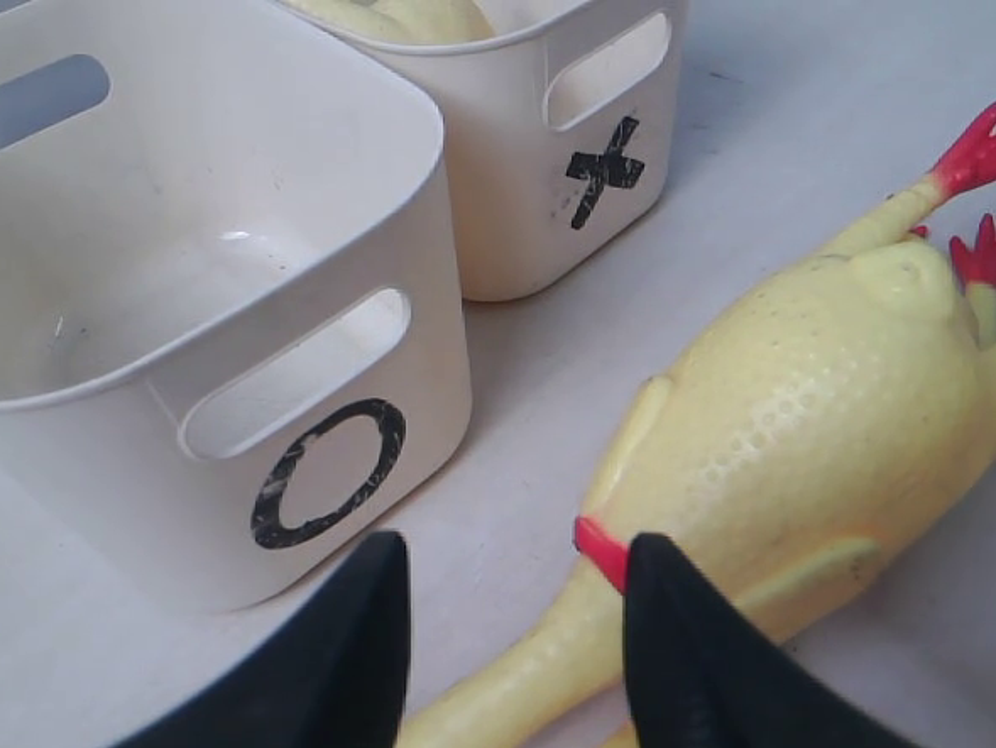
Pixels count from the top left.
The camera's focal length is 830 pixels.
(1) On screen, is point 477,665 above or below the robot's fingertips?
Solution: below
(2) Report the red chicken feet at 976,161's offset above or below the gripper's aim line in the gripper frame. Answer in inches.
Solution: up by 1.4 in
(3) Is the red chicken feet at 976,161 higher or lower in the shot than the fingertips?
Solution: higher
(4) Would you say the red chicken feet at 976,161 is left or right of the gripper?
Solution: right
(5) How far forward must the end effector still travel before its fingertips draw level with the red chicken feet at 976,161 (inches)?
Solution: approximately 8.0 in
